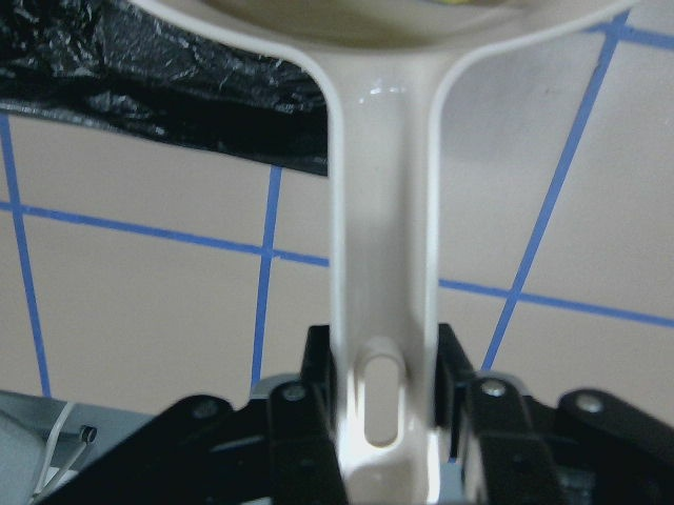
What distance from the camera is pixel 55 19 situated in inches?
12.60

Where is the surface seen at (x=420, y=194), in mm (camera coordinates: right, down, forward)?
(22, -16, 142)

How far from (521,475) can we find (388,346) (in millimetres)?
67

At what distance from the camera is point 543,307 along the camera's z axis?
1.455 ft

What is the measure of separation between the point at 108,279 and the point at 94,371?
110 mm

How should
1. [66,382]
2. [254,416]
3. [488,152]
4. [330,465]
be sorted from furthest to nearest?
[66,382] → [488,152] → [254,416] → [330,465]

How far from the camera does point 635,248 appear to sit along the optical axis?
418mm

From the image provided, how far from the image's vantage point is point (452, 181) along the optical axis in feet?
1.313

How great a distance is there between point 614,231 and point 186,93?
356 millimetres

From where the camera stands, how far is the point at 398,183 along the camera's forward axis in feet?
0.465

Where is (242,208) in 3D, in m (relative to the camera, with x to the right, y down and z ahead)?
(-0.087, -0.035, 0.418)

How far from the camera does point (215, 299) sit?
45.4cm

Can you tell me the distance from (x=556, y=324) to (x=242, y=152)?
0.316m

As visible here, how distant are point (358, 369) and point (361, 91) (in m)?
0.081

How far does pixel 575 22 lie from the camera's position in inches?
6.34

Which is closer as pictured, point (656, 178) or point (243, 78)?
point (243, 78)

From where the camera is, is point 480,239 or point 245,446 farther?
point 480,239

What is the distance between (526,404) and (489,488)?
0.109ft

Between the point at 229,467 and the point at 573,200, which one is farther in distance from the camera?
the point at 573,200

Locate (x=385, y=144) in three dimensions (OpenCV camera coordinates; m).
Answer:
(0.012, -0.030, 0.140)

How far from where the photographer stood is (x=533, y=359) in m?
0.465

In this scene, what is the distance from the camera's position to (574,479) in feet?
0.339

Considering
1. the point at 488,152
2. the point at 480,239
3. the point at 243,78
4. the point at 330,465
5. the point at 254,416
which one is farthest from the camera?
the point at 480,239
